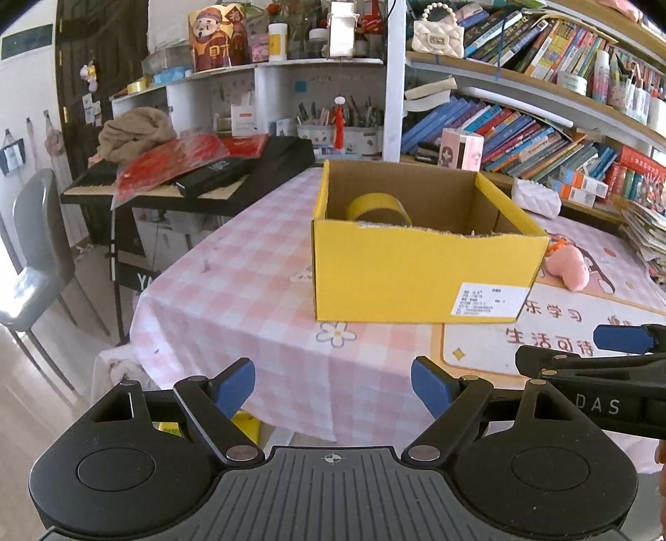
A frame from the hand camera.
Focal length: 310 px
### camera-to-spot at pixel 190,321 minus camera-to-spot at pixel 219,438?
About 281 mm

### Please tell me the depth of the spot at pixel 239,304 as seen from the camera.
About 347 mm

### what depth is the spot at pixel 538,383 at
About 82 mm

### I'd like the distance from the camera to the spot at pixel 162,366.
About 434 mm

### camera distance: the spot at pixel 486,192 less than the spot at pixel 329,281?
No

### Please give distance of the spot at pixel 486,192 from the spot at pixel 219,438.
About 440 mm

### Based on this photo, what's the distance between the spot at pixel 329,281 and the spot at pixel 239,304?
About 119 mm

